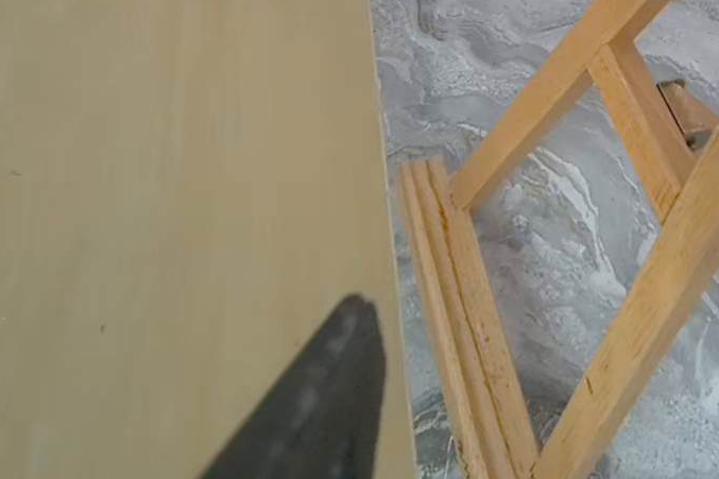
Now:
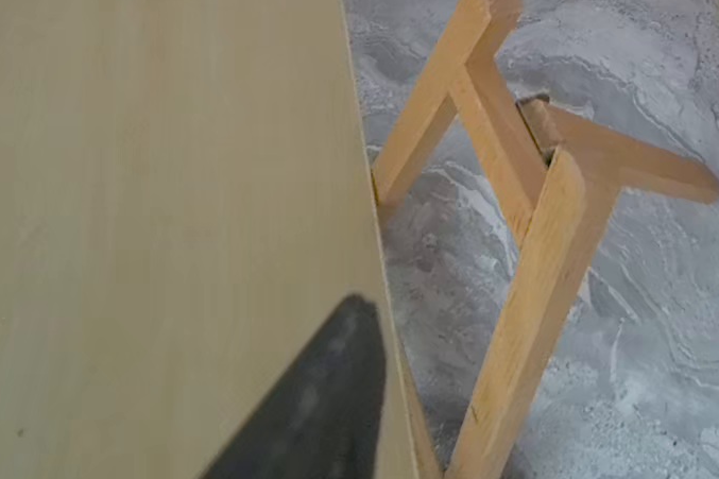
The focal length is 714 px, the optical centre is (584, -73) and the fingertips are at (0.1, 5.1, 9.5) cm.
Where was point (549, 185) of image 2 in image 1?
[705, 162]
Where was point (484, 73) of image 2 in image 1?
[627, 54]
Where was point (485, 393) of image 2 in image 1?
[605, 365]
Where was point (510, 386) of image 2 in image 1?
[634, 359]
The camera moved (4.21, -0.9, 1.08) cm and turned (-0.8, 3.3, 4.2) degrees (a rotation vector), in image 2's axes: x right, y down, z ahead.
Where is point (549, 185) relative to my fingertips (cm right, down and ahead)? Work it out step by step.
Same point in image 1: (705, 162)
Lens distortion: small
Corrected for the turn = (705, 162) rotated by (0.8, -3.3, -4.2) degrees = (679, 141)
Shift in x = 679 - 549 = 130 px
Pixels from centre = 679 - 584 = 95 px
Depth = (focal length * move right - pixels from centre * move ahead) / shift = (714 * 4.21 - 95 * 1.08) / 130 = (3005.94 - 102.6) / 130 = 2903.34 / 130 = 22.3 cm
Right of the camera: about -1.1 cm
Down from the camera: about 7.6 cm
Offset = (right, down, depth) - fingertips = (-1.1, 7.6, 22.3) - (0.1, 5.1, 9.5) = (-1.2, 2.5, 12.8) cm
Between the fingers? no
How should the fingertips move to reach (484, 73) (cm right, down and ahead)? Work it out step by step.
Same point in image 1: (627, 54)
Lens distortion: small
Corrected for the turn = (627, 54) rotated by (0.8, -3.3, -4.2) degrees = (595, 42)
Shift in x = 595 - 484 = 111 px
Pixels from centre = 595 - 584 = 11 px
Depth = (focal length * move right - pixels from centre * move ahead) / shift = (714 * 4.21 - 11 * 1.08) / 111 = (3005.94 - 11.88) / 111 = 2994.06 / 111 = 27.0 cm
Right of the camera: about -3.8 cm
Down from the camera: about 5.2 cm
Offset = (right, down, depth) - fingertips = (-3.8, 5.2, 27.0) - (0.1, 5.1, 9.5) = (-3.9, 0.1, 17.5) cm
Between the fingers? no
